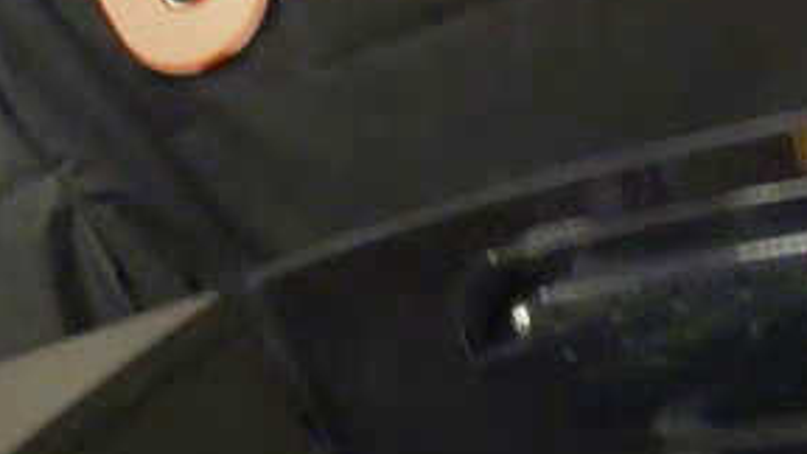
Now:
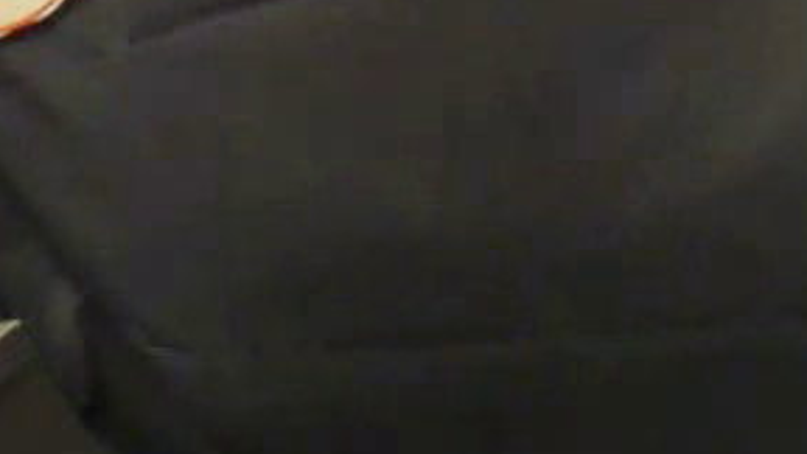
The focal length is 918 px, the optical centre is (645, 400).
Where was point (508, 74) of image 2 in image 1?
[677, 74]
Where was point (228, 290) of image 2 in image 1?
[440, 296]
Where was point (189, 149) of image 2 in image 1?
[390, 166]
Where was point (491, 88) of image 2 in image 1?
[664, 89]
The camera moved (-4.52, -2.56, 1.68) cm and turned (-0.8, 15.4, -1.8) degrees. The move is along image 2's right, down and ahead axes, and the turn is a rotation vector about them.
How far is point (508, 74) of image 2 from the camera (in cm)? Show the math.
Same point in image 1: (677, 74)
Lens distortion: too large to triangulate
Depth by eye ≈ 66.6 cm
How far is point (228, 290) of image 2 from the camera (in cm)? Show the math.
Same point in image 1: (440, 296)
Lens distortion: too large to triangulate
Depth by eye ≈ 87.2 cm
